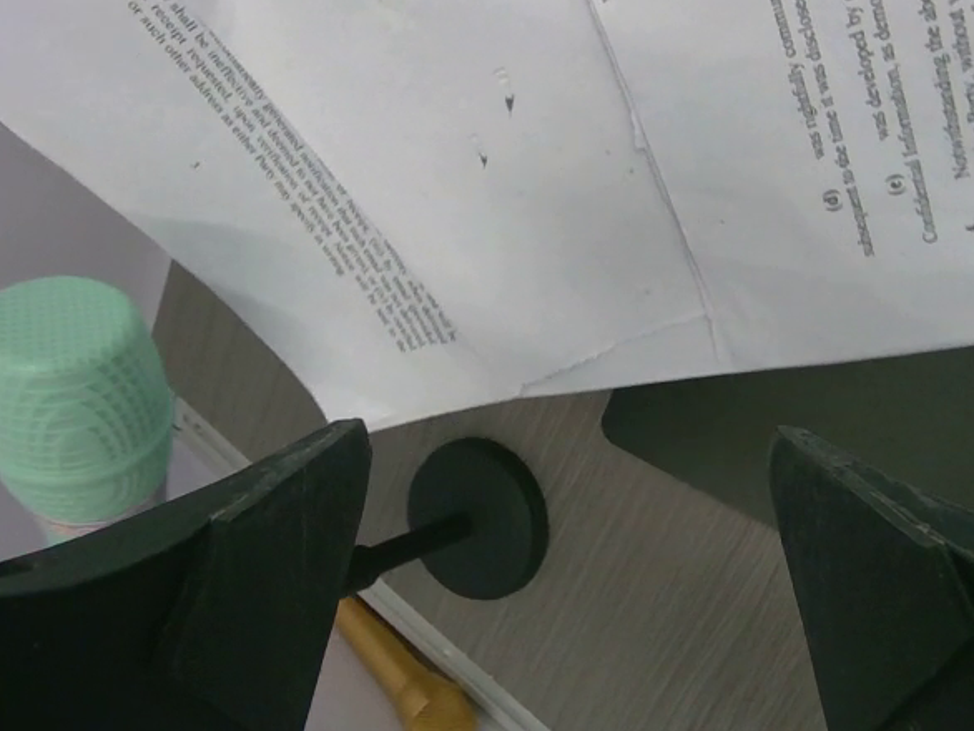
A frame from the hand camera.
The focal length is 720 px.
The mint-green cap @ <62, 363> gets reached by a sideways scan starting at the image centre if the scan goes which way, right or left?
left
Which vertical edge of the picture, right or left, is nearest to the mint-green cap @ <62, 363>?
left
